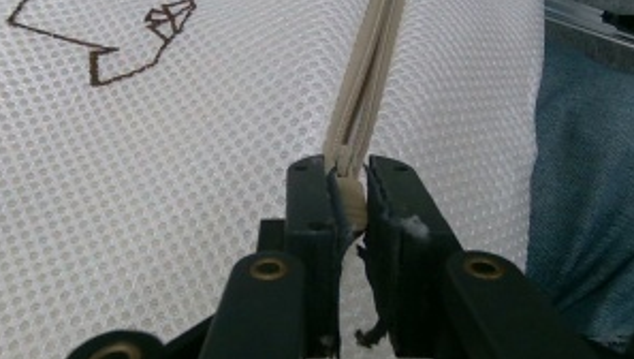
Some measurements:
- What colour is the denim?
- Blue
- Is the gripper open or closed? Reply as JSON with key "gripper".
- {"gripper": "closed"}
- Could you work out the distance between the beige zipper at pixel (381, 45) and point (176, 118)? Use centimeters. Answer in a sentence.
- That's roughly 8.4cm.
- Find the distance between point (150, 3) and the camera. Use centimeters. Answer in a sentence.
- That's 18.8cm.
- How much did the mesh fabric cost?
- I can't tell the mesh fabric's price from the photo.
